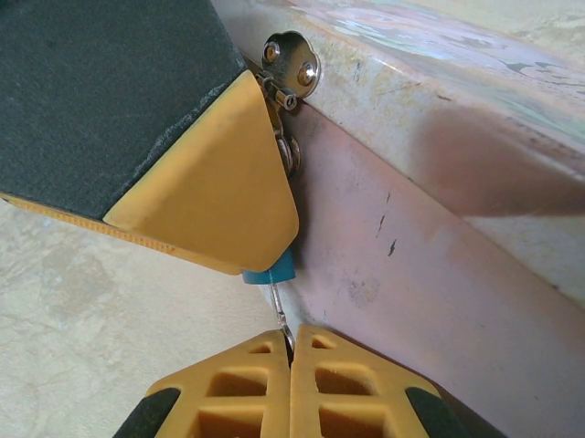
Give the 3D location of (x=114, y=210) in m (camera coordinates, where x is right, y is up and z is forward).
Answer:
(-0.030, 0.001, 0.061)

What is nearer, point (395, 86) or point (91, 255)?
point (395, 86)

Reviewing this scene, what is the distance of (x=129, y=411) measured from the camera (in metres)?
0.184

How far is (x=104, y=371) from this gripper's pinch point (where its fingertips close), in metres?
0.158

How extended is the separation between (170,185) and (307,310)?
0.177 feet

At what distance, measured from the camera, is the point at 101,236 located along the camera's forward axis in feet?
0.867

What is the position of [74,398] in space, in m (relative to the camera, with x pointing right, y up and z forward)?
(-0.117, -0.098, 0.193)

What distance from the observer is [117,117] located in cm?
6.1

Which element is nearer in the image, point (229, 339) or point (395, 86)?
point (395, 86)

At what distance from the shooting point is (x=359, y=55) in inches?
2.66

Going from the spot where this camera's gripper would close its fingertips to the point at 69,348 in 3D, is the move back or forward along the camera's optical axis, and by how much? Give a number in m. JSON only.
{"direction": "forward", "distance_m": 0.118}

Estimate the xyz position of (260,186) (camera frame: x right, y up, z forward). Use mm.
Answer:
(-6, 6, 77)

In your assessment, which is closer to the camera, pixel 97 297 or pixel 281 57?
pixel 281 57

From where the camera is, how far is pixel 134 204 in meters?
0.061

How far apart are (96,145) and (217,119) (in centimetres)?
2.1

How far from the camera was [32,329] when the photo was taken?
0.224m

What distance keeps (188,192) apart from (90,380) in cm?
18.7

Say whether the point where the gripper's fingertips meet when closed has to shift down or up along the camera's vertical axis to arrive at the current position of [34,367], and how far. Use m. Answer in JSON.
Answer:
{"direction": "down", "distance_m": 0.054}

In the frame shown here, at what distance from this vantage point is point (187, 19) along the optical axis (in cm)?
6.5

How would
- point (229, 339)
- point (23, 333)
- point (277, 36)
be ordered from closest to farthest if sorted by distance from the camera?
point (277, 36) < point (229, 339) < point (23, 333)

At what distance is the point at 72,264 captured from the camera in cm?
25.2

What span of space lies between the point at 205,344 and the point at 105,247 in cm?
11.4

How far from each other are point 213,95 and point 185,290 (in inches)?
7.07

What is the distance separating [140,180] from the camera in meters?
0.062

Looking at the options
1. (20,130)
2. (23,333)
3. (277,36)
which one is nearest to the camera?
(20,130)

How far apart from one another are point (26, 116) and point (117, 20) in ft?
0.071

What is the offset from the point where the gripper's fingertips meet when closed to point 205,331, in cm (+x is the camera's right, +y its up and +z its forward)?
(-4.9, -3.2, 11.1)
